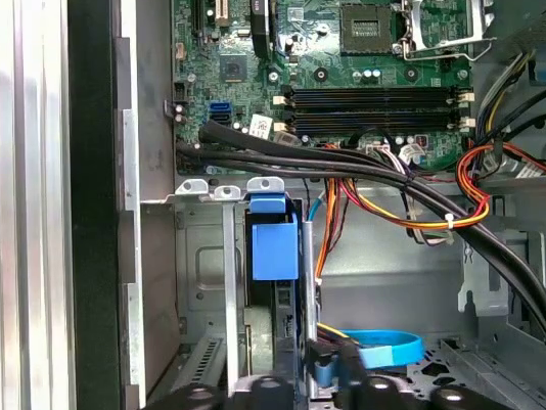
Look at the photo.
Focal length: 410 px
Please tell me the depth of the point at (233, 87) as seen from the camera. Answer: It's about 32.7 centimetres away.
Is it the point at (266, 261) or the point at (345, 242) that's farther from the camera? Answer: The point at (345, 242), I'd say.
Need depth of the point at (277, 105) from the camera. Answer: About 32.4 centimetres.
